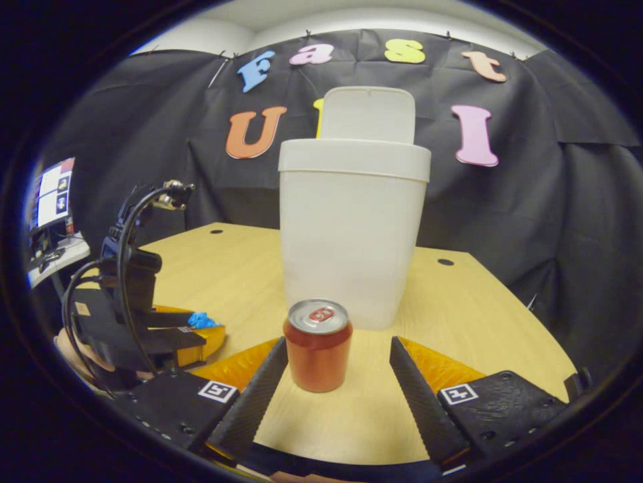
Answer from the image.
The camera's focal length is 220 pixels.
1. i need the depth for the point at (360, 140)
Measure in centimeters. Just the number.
22.6
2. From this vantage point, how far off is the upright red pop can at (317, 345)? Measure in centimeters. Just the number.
16.0
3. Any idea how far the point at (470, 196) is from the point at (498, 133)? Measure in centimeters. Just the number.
33.6
